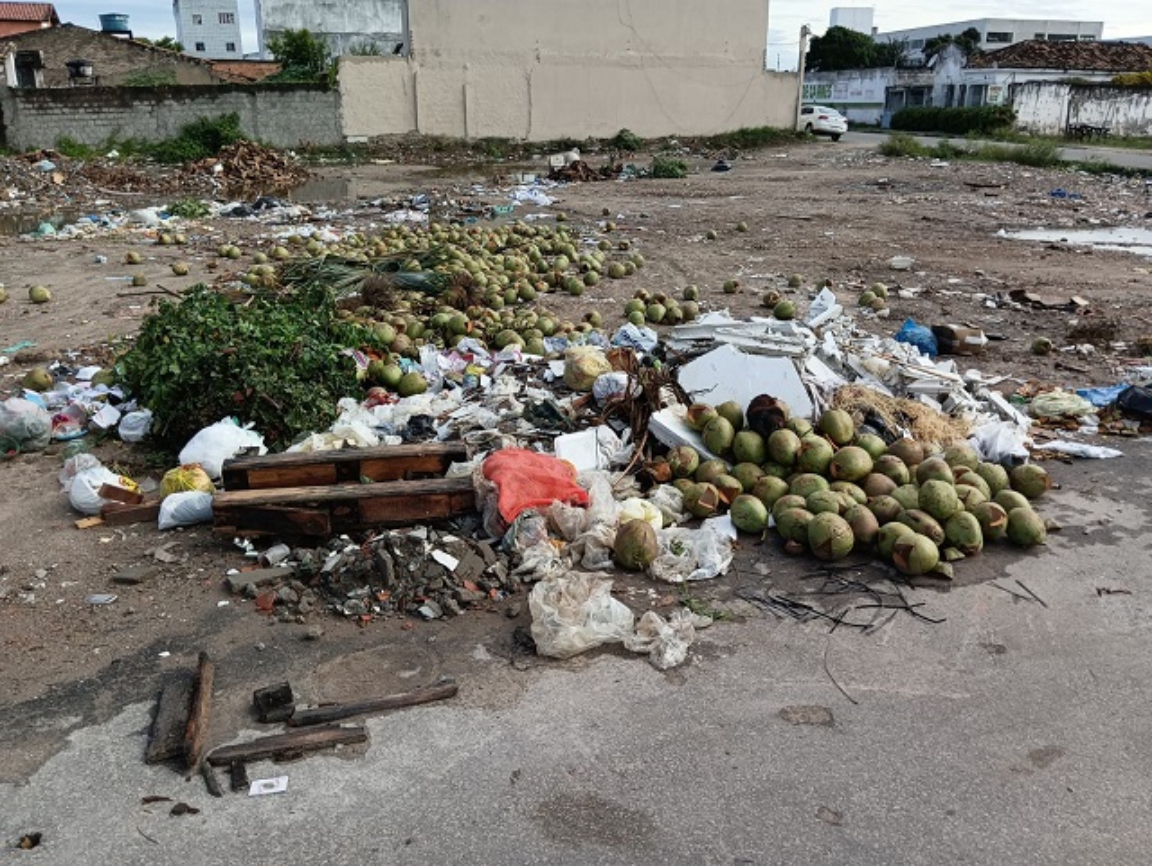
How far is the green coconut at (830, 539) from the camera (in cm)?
426.6
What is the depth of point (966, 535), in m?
4.328
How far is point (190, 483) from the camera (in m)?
4.820
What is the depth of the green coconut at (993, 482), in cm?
480.1
